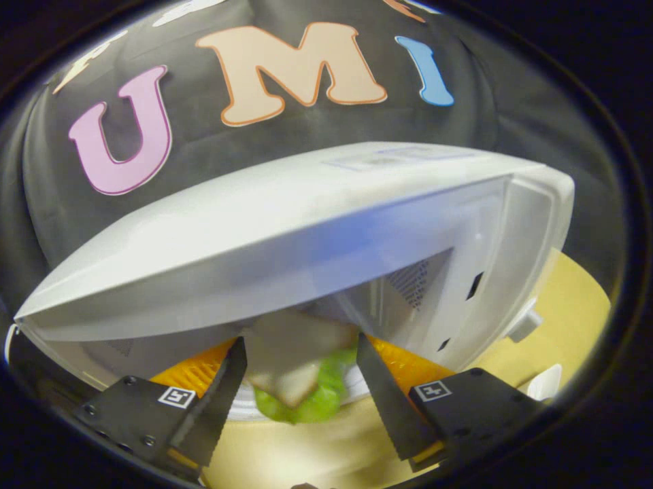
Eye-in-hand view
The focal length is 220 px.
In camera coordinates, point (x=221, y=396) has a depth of 2.8 inches.
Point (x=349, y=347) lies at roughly 6.9 inches from the camera.
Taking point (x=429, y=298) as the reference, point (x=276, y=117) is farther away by 8.8 inches.
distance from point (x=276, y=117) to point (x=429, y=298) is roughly 15.9 inches
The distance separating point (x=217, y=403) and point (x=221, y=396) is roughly 0.3 inches.
